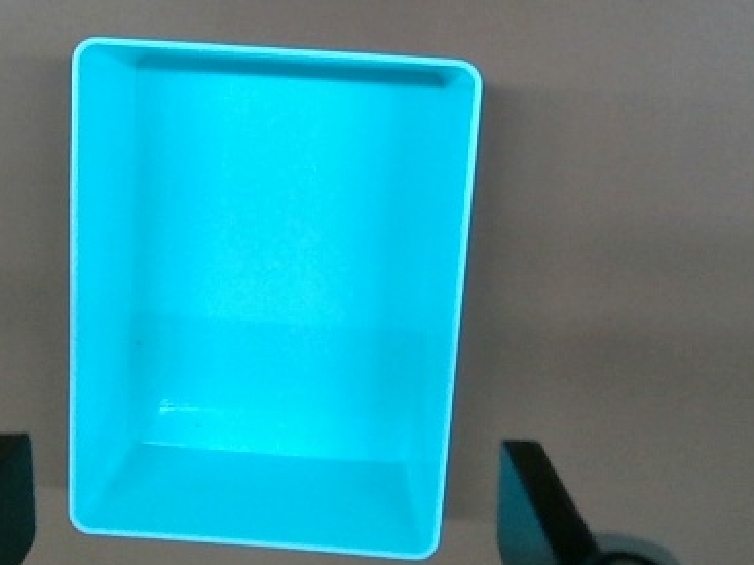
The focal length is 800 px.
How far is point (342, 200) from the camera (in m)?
0.571
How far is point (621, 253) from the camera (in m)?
0.572
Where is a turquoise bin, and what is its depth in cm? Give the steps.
Pixel: (93, 288)
Edge pixels: (248, 545), (279, 49)
Apparent size = sqrt((279 - 248)**2 + (545 - 49)**2) = 497 px
Real size ~ 33.0 cm
Depth = focal length * real size / apparent size = 800 * 33.0 / 497 = 53.1 cm
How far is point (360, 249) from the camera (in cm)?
57.5
